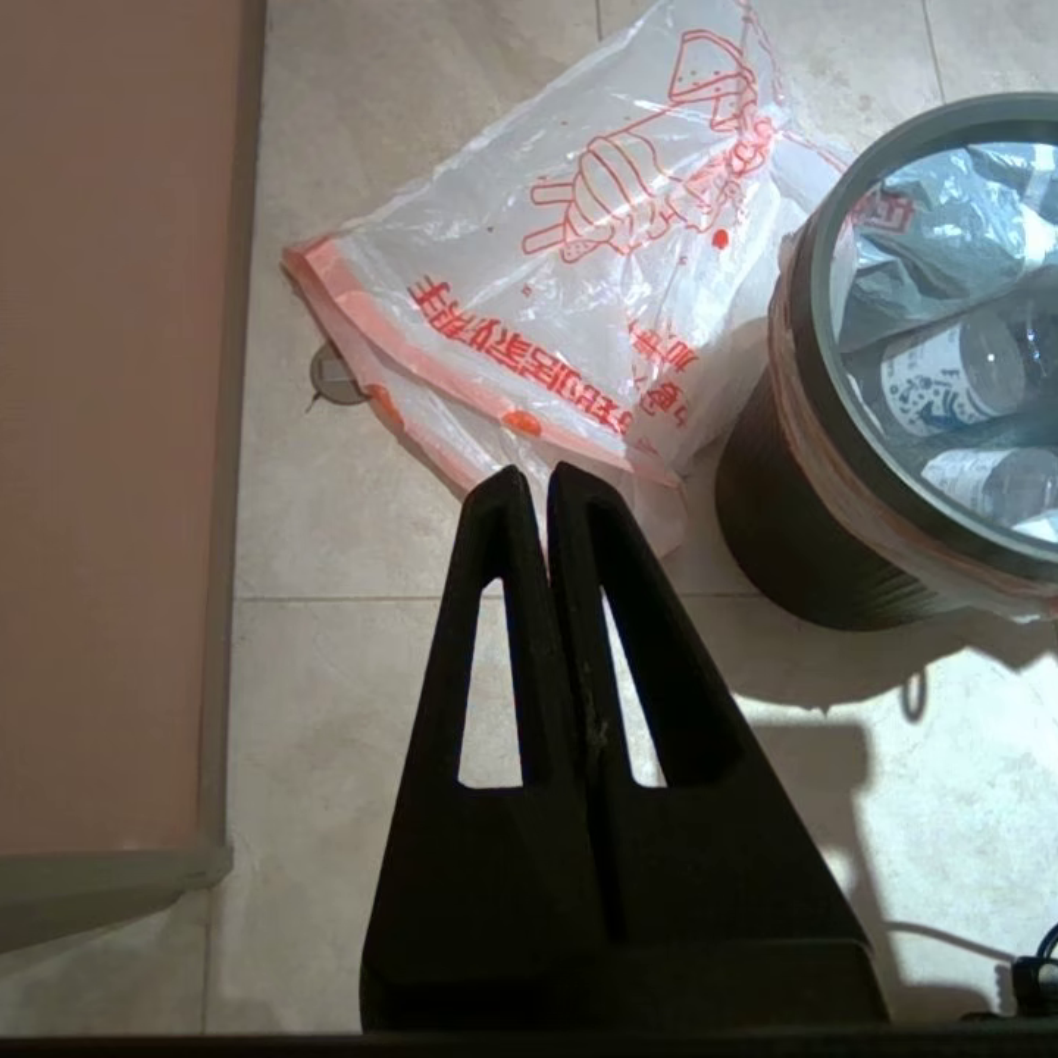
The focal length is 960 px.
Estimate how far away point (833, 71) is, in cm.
88.2
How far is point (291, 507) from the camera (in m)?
0.700
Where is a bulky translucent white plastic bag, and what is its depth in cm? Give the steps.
Position in the image: (541, 296)
Endpoints: (411, 444), (840, 159)
Size in pixels = √((840 − 411)² + (444 − 159)²) = 515 px
Real size ≈ 40.6 cm
Depth = focal length × real size / size in pixels = 960 × 40.6 / 515 = 75.7 cm
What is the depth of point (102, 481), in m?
0.439
